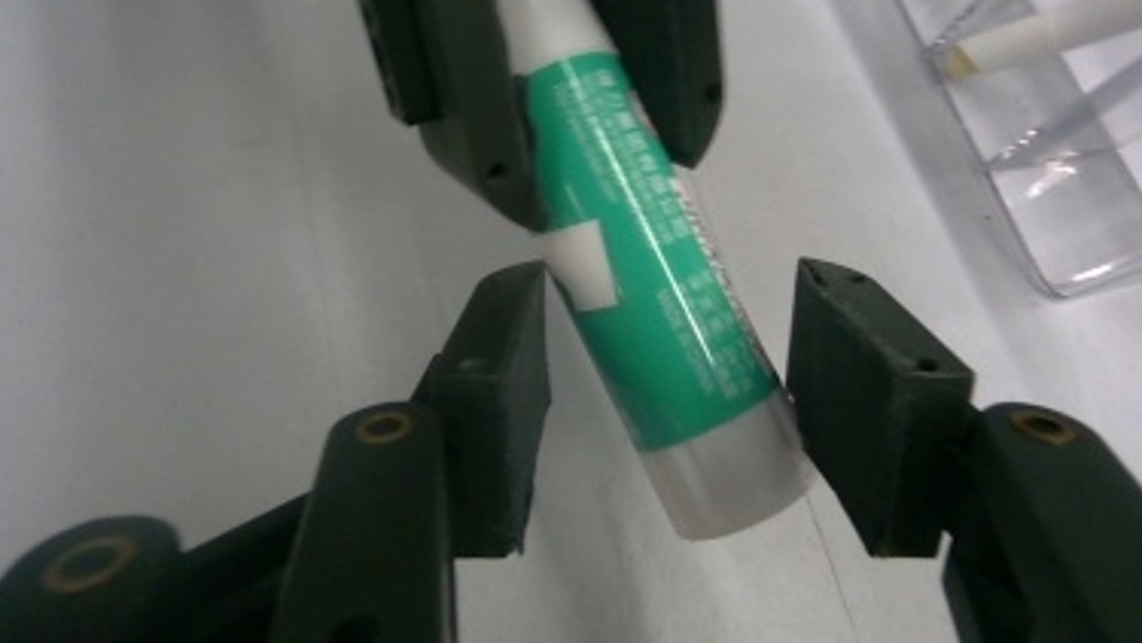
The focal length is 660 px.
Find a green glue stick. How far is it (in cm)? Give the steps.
Position in the image: (689, 379)
Edge pixels: (545, 256), (682, 189)
Apparent size = √((682 − 545)² + (256 − 189)²) = 153 px
Real size ≈ 2.3 cm
Depth = focal length × real size ÷ apparent size = 660 × 2.3 ÷ 153 = 9.9 cm
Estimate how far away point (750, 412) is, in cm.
9.2
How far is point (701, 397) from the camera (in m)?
0.091
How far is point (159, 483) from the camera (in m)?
0.121
